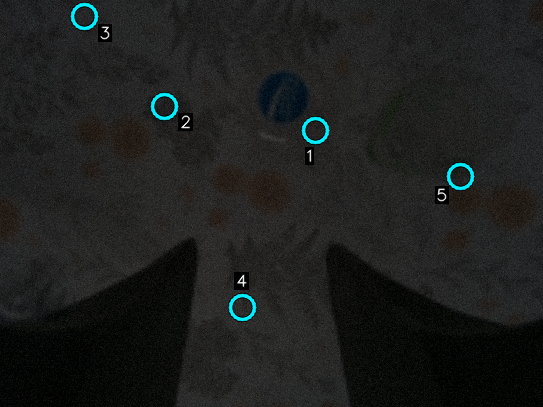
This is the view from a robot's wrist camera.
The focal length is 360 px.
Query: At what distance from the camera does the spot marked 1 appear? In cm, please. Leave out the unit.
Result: 33.1
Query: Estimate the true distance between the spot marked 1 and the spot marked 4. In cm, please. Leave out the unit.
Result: 18.6
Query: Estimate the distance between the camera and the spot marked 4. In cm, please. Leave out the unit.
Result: 36.1
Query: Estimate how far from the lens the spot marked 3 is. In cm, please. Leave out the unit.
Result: 34.2
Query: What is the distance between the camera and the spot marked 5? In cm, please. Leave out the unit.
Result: 32.0
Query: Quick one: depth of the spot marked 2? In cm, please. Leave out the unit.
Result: 34.4
